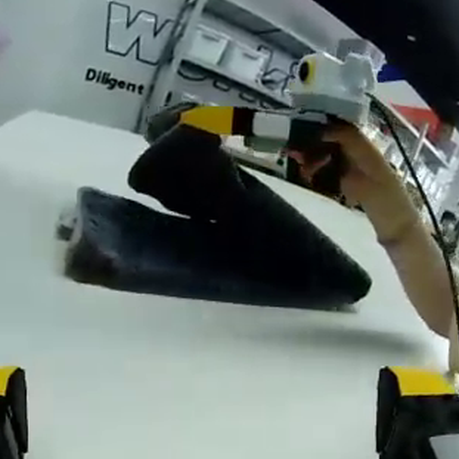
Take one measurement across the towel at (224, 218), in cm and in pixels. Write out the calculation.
True span ≈ 14.5 cm
Opposite edges: (215, 300), (231, 156)
Span in the image = √((231 − 215)² + (300 − 156)²) = 145 px
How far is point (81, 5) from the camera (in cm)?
192.9
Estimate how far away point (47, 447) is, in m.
0.116
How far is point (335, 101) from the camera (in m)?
0.256
